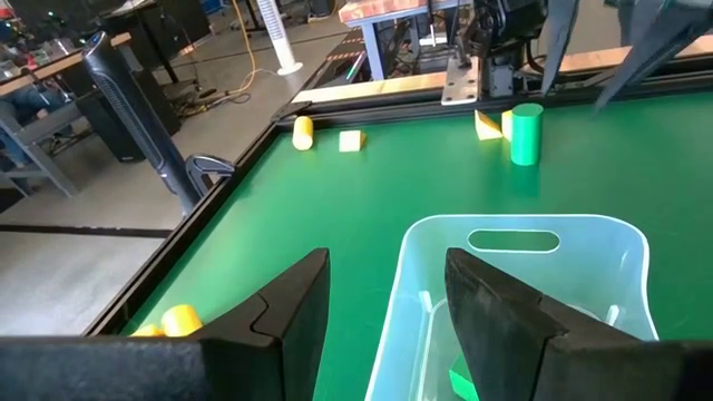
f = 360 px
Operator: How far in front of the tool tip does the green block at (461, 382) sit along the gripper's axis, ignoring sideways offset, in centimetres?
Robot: approximately 6.9 cm
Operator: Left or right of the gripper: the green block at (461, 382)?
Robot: right
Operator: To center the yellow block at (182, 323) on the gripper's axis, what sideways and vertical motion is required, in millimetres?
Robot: left: 158 mm and down: 141 mm
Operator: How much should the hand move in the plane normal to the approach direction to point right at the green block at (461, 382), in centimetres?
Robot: right: 5.1 cm and down: 11.9 cm
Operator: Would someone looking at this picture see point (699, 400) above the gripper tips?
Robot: no
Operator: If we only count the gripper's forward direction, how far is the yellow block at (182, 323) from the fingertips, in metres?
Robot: approximately 0.150 m
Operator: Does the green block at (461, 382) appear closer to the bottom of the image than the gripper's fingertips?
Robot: yes
